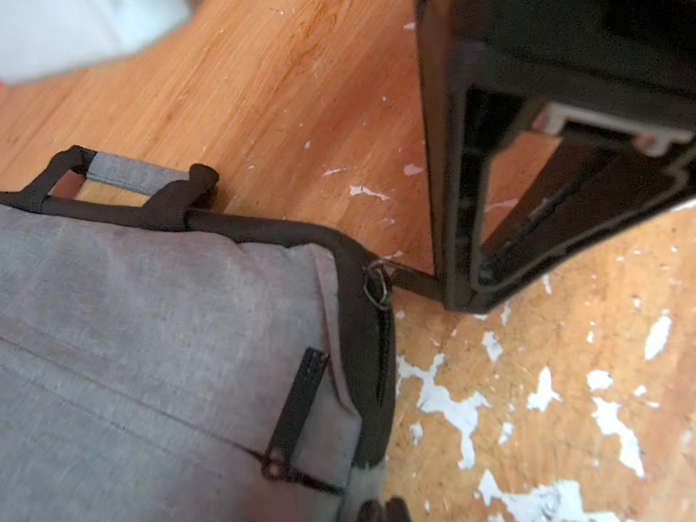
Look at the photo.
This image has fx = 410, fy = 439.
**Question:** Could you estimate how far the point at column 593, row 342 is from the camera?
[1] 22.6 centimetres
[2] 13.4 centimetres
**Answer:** [2]

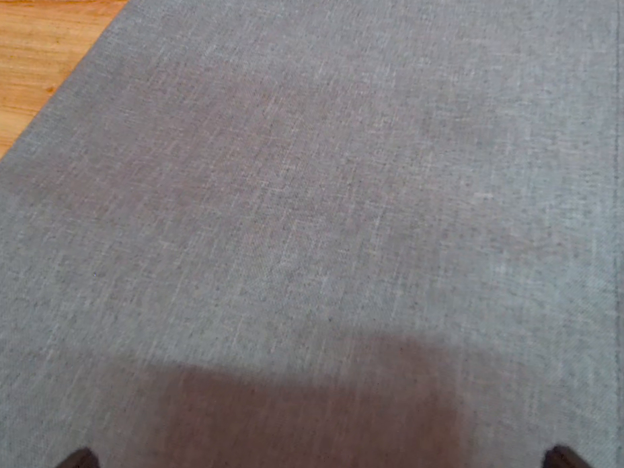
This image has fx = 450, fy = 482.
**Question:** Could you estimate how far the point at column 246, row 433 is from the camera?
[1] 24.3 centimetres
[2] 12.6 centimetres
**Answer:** [2]

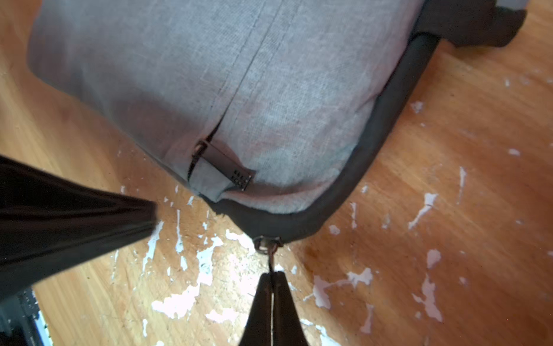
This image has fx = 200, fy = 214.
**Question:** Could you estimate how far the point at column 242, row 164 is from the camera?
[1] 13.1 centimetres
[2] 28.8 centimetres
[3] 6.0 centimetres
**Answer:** [1]

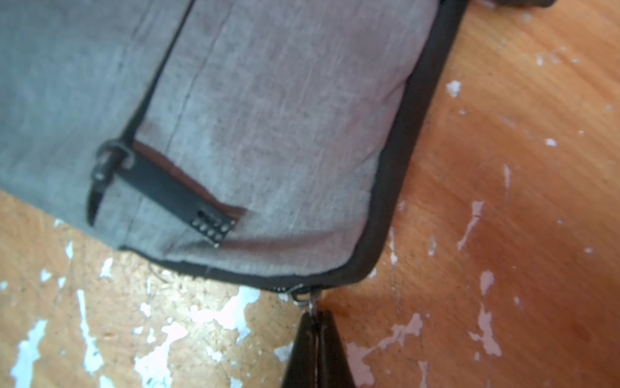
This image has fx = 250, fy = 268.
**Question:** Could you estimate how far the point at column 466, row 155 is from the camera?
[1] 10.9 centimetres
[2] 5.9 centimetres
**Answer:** [1]

